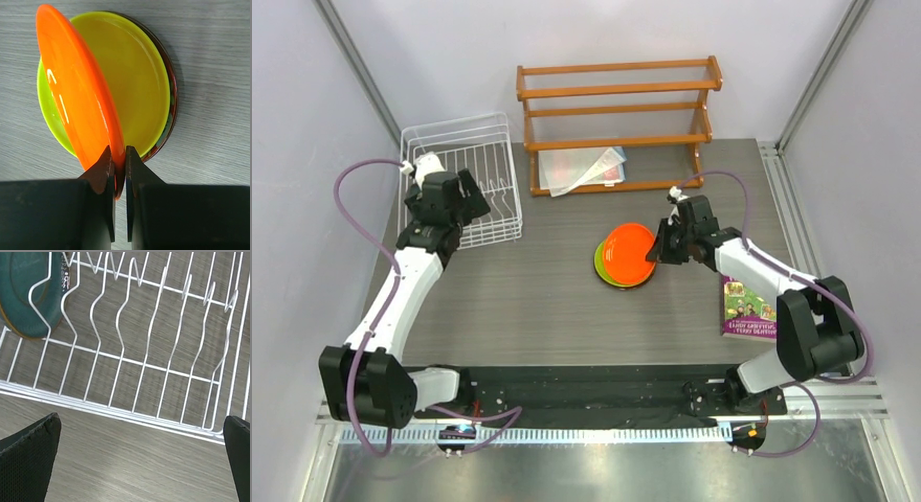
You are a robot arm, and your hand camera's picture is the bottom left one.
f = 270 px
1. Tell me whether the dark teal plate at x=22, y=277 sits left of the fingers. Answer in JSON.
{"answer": true}
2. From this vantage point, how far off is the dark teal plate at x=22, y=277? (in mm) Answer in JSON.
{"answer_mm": 273}
